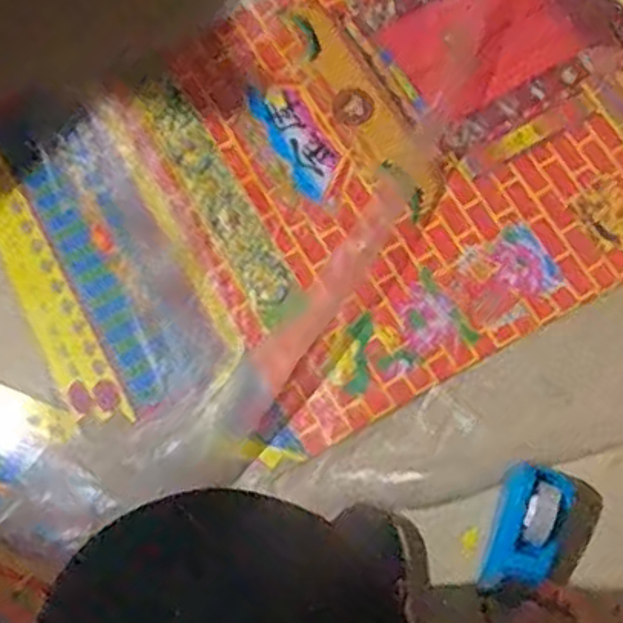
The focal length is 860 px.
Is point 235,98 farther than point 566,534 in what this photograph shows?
Yes

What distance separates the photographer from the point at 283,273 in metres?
0.797

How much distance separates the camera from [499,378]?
753mm

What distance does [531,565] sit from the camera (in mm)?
668

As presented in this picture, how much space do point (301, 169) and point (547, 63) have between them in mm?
267

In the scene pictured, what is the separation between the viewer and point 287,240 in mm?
807

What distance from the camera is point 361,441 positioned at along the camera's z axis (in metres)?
0.743

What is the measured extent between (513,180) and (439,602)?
0.393 meters

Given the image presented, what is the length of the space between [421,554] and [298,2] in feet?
1.819

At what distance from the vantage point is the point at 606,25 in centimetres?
85.2

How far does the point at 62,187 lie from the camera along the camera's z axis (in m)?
0.835

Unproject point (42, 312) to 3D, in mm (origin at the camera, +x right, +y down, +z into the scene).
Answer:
(-247, 1, 799)

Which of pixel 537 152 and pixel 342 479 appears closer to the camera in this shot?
pixel 342 479

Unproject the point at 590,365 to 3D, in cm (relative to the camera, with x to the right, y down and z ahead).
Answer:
(25.0, 4.9, 75.4)

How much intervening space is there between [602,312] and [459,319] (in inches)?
5.09

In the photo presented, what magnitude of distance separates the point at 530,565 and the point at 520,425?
0.127 m

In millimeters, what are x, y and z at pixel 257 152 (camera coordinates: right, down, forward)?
(-52, -153, 835)

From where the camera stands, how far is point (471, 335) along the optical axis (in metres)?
0.766

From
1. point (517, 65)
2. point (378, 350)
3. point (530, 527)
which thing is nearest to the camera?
point (530, 527)

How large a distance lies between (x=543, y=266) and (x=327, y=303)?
206 millimetres

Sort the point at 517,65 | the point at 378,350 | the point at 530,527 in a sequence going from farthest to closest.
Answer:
the point at 517,65, the point at 378,350, the point at 530,527

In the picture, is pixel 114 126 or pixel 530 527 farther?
pixel 114 126

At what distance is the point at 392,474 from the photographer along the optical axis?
71.2 centimetres
